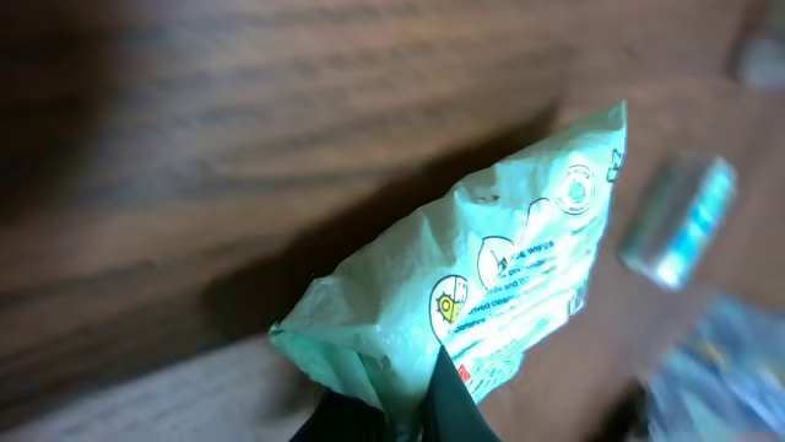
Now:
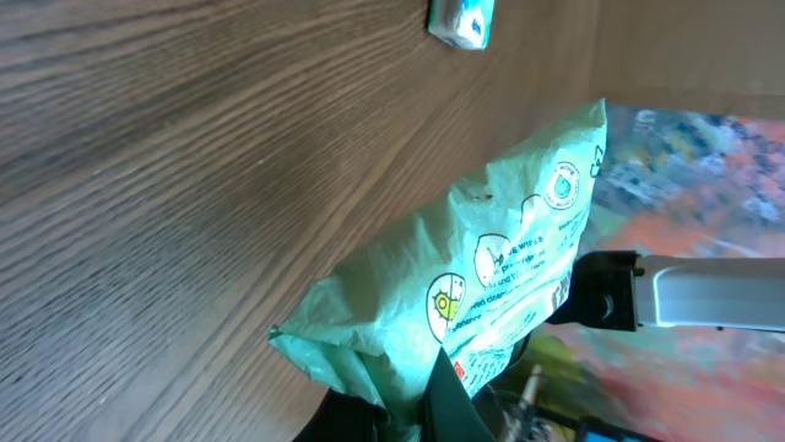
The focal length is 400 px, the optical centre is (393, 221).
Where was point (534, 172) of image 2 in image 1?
moved
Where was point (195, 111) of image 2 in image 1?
hidden
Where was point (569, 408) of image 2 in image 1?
out of view
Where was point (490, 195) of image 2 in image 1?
moved
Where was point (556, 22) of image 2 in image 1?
[723, 227]
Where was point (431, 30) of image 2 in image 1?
[627, 259]
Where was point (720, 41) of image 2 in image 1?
out of view
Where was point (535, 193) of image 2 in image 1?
moved
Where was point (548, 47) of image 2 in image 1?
[709, 250]
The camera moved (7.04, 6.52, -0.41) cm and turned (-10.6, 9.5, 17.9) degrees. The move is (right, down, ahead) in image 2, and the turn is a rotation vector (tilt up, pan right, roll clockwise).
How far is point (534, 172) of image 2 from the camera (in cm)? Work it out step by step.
In image 1: it moved, so can't triangulate
Depth by eye ≈ 10.3 cm
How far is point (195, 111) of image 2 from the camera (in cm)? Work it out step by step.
In image 1: hidden, so can't triangulate
Depth by eye ≈ 15.0 cm
